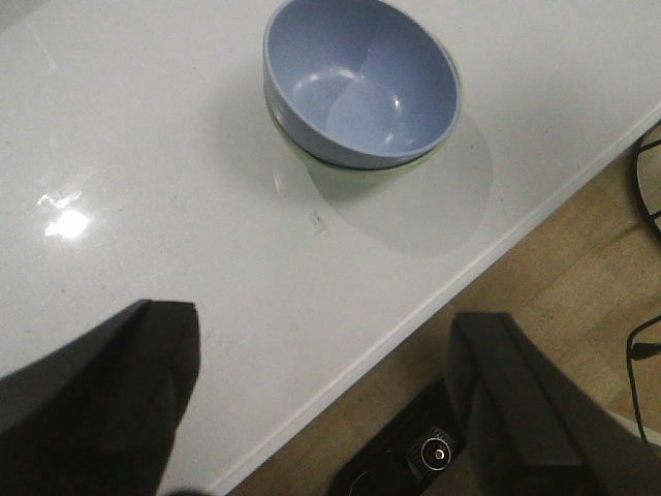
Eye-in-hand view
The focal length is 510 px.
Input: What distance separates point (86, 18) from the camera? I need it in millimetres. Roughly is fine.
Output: 420 millimetres or so.
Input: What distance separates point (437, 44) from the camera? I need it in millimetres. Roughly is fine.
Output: 355 millimetres or so.
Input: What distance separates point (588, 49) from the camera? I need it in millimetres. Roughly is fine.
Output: 432 millimetres or so.
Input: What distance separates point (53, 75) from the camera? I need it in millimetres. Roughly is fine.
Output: 399 millimetres or so.
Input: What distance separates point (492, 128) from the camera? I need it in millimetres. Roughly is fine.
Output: 400 millimetres or so.
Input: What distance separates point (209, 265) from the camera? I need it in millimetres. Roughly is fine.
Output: 348 millimetres or so.
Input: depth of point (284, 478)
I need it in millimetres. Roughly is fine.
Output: Roughly 967 millimetres.
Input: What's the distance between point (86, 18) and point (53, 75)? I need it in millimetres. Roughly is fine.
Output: Estimated: 60 millimetres.
